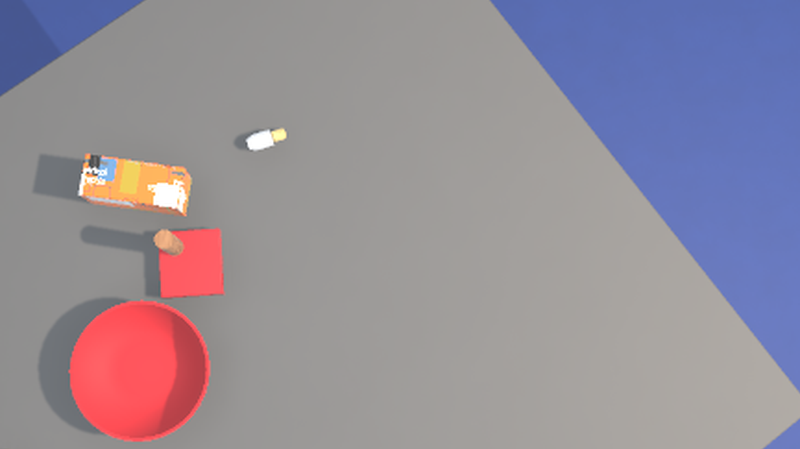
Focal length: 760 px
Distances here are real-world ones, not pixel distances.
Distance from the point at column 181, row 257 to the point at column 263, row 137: 13.7 centimetres
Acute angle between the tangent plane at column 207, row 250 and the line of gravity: 90°
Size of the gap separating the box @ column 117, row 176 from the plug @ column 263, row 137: 6.2 centimetres
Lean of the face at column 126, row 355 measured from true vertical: 89°
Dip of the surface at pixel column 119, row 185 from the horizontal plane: 0°
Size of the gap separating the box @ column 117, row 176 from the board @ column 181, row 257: 1.6 centimetres
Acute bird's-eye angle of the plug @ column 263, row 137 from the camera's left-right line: 19°
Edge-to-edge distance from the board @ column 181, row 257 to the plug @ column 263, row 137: 8.2 centimetres
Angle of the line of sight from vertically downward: 11°
